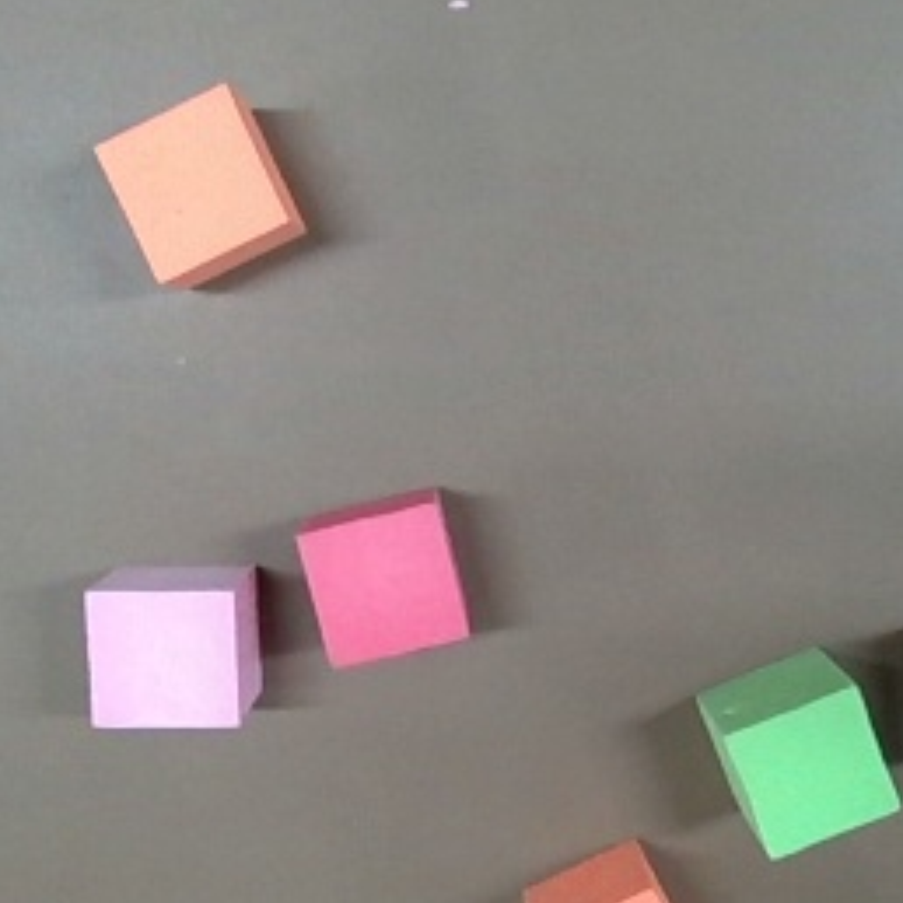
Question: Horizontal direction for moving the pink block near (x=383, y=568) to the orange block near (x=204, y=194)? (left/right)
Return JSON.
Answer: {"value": "left"}

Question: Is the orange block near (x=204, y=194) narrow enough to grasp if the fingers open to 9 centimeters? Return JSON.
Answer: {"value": true}

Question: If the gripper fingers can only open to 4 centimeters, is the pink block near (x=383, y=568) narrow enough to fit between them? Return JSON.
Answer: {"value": false}

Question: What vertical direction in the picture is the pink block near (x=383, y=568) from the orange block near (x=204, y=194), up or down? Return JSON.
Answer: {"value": "down"}

